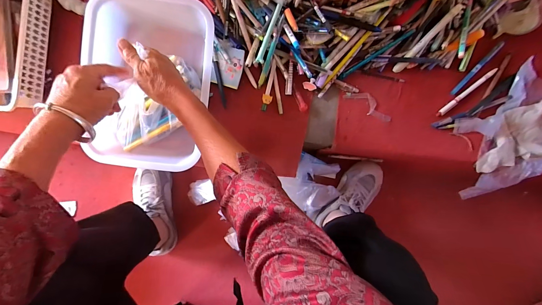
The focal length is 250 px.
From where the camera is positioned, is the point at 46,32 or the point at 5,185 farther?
the point at 46,32

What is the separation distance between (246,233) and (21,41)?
50.3 cm

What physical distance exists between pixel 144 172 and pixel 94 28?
0.338 metres

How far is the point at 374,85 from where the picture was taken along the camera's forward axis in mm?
501

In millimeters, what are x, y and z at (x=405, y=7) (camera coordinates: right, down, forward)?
(224, -241, 415)

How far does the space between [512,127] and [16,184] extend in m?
0.746

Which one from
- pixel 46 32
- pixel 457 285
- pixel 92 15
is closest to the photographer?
pixel 92 15

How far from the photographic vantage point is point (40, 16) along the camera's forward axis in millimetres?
450

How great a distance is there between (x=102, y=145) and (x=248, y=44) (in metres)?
0.322

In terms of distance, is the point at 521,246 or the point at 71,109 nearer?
the point at 71,109

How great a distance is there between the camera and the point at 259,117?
50.5 cm

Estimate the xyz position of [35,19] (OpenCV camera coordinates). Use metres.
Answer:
(-0.418, -0.235, 0.441)

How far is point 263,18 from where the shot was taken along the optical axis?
44.2cm

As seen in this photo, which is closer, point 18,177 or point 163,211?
point 18,177

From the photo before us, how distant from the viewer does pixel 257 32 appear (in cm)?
45.0

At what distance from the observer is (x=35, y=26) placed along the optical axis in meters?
0.443

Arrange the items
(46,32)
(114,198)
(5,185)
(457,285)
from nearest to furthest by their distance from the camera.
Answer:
(5,185), (46,32), (114,198), (457,285)

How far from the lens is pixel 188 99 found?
34.1 centimetres

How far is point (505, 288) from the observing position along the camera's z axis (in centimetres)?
74.5

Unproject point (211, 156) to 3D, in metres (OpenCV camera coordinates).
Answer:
(-0.078, 0.005, 0.326)

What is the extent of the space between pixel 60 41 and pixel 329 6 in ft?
1.663

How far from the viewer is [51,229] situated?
0.239 m

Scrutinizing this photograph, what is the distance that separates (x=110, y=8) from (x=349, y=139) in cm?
48.9
